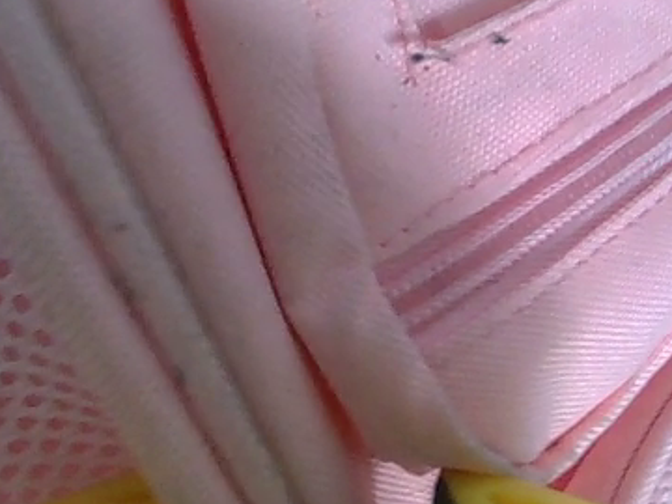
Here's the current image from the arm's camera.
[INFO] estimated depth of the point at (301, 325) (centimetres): 8.7
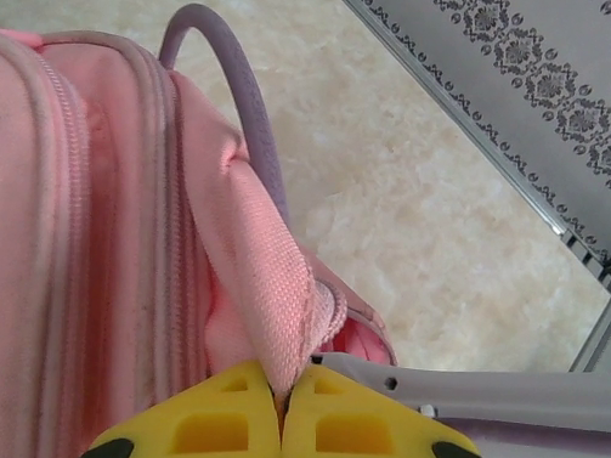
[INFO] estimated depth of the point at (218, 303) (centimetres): 11.7
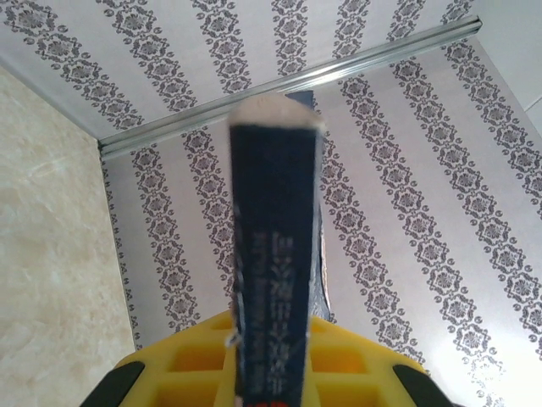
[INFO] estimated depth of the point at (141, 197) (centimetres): 78.3
